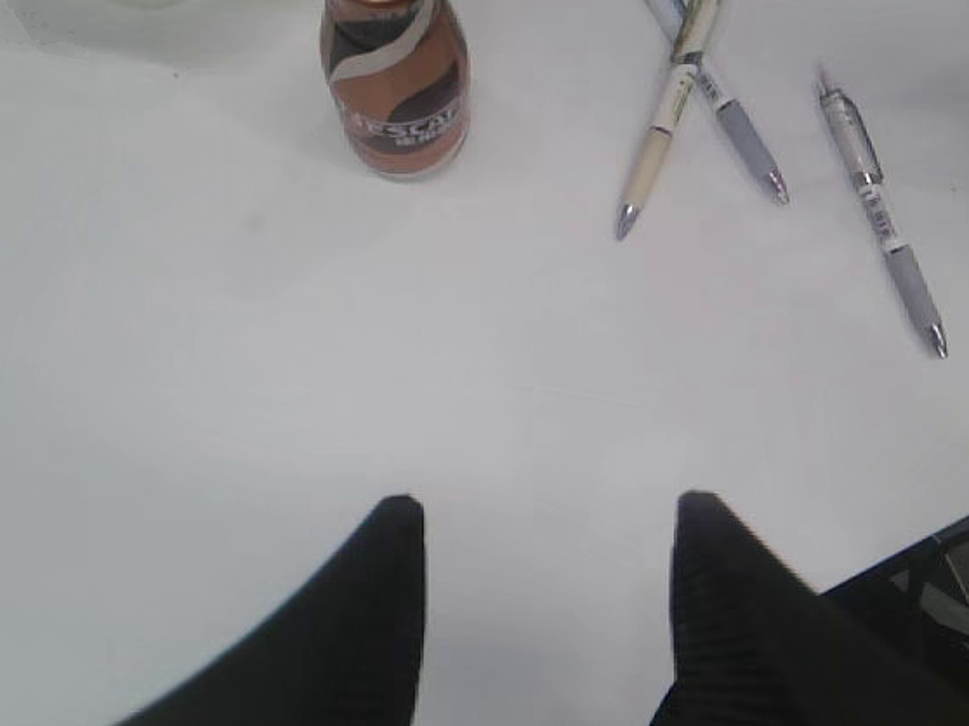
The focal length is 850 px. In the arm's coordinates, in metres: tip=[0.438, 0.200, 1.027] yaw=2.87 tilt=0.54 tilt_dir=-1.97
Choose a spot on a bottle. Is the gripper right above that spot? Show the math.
Bottle: pixel (391, 37)
Spot straight below the gripper: (494, 500)
Error right in the image ≈ -0.042 m
Error up in the image ≈ 0.159 m
Image right, in the arm's axes = (cos(yaw), sin(yaw)) = (cos(2.87), sin(2.87)) = (-0.963, 0.268)
Image up, in the arm's axes = (-sin(yaw), cos(yaw)) = (-0.268, -0.963)
Move = error right × image right + error up × image up = -0.042 × (-0.963, 0.268) + 0.159 × (-0.268, -0.963) = (-0.002, -0.164) m
Target = tip + move = (0.438, 0.200) + (-0.002, -0.164) = (0.436, 0.036) m
Distance to move = √((-0.002)² + (-0.164)²) = 0.164 m
Lined up (within 0.02 m)? 0.164 ≥ 0.02, so no
